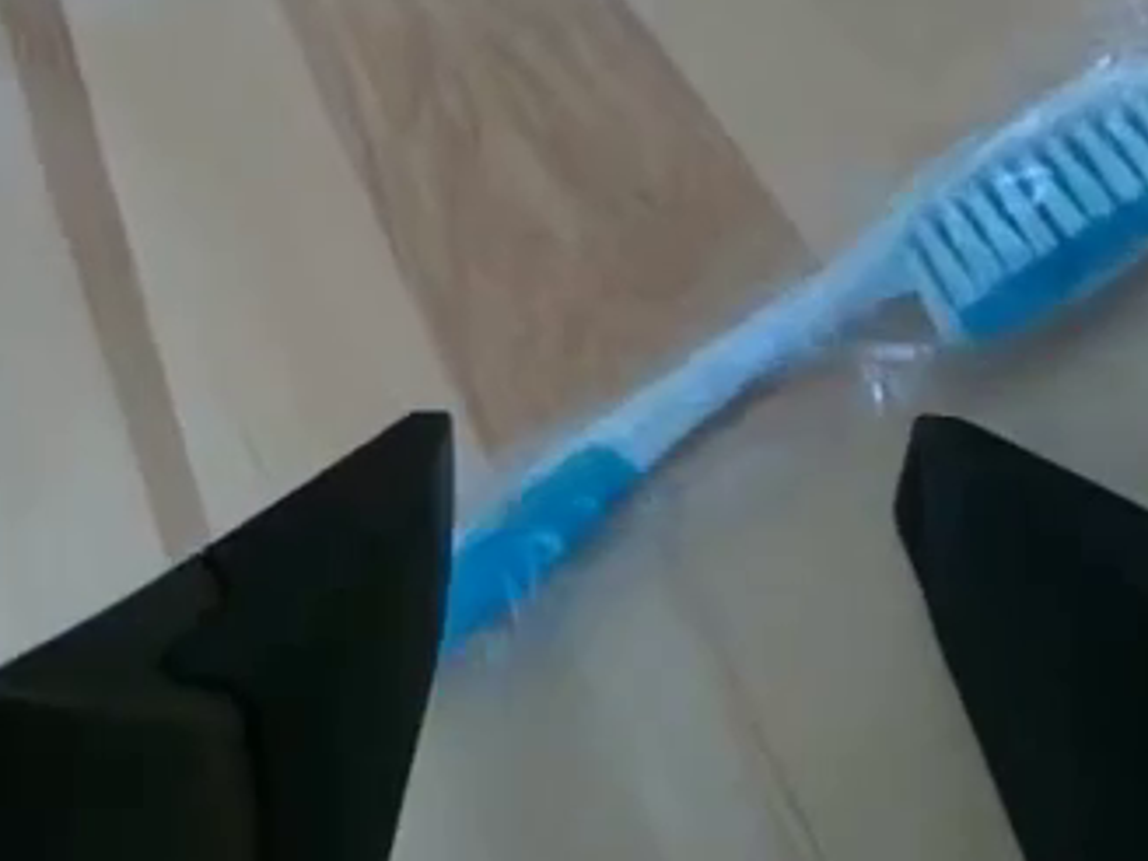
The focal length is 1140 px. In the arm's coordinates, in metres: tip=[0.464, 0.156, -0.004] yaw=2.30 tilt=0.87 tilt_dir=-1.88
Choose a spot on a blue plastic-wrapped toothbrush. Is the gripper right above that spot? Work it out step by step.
Blue plastic-wrapped toothbrush: pixel (838, 292)
Spot straight below the gripper: (738, 478)
Error right in the image ≈ 0.013 m
Error up in the image ≈ 0.018 m
Image right, in the arm's axes = (cos(yaw), sin(yaw)) = (cos(2.30), sin(2.30)) = (-0.666, 0.746)
Image up, in the arm's axes = (-sin(yaw), cos(yaw)) = (-0.746, -0.666)
Move = error right · image right + error up · image up = 0.013 · (-0.666, 0.746) + 0.018 · (-0.746, -0.666) = (-0.022, -0.002) m
Target = tip + move = (0.464, 0.156) + (-0.022, -0.002) = (0.442, 0.154) m
Distance to move = √((-0.022)² + (-0.002)²) = 0.022 m
Lined up (within 0.02 m)? 0.022 ≥ 0.02, so no
